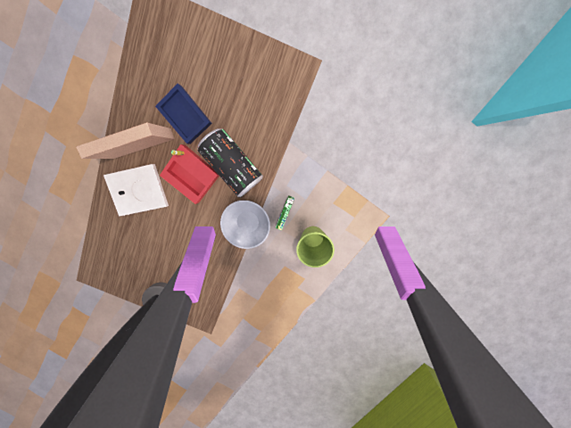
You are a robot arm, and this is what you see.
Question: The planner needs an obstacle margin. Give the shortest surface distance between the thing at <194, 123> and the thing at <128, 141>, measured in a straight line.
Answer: approx. 0.4 inches

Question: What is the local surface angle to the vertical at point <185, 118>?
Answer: approx. 90°

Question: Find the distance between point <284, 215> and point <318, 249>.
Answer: approx. 4.3 inches

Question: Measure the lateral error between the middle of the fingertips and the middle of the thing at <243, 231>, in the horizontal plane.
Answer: approx. 5.9 inches

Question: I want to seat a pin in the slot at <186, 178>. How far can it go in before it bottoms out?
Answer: approx. 0.7 inches

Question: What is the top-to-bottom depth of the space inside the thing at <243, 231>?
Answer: approx. 1.0 inches

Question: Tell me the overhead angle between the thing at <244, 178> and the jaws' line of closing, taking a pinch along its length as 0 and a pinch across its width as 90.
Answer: approx. 50°

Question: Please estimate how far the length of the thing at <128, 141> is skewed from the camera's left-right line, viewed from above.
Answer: approx. 16°

